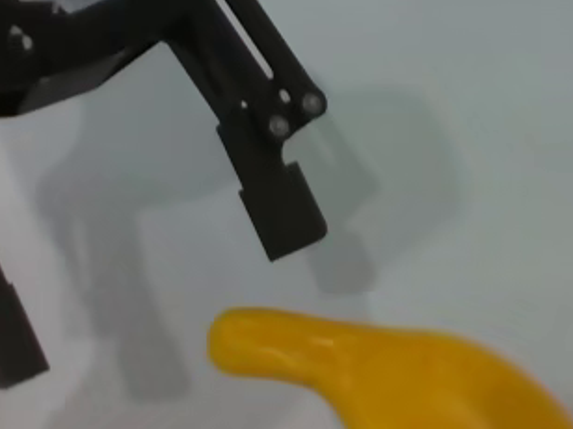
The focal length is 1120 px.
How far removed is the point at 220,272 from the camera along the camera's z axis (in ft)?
1.058

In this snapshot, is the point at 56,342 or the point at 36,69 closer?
the point at 36,69

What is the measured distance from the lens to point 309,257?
0.324 metres

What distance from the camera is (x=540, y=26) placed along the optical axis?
362mm

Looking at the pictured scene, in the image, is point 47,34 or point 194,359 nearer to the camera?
point 47,34

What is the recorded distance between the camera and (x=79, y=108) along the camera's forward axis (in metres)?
0.350

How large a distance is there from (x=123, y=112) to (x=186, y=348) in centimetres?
8.1

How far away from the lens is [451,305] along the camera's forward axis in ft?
1.039

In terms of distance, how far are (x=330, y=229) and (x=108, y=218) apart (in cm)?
6.5

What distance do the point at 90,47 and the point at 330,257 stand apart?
130mm

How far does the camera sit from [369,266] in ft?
1.059

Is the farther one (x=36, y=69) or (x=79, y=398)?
(x=79, y=398)

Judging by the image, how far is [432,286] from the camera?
31.9 centimetres

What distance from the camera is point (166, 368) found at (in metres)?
0.309

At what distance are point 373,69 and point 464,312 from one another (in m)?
0.087

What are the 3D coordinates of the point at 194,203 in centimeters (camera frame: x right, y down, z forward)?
(-2.7, -0.3, 33.3)

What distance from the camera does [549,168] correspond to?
1.107 feet

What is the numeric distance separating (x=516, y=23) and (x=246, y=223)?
11.4cm

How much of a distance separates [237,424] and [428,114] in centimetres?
11.3

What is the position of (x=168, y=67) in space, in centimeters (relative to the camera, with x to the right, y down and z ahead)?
(-3.8, -4.7, 35.7)

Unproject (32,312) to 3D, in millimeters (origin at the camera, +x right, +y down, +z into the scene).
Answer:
(-70, 27, 318)
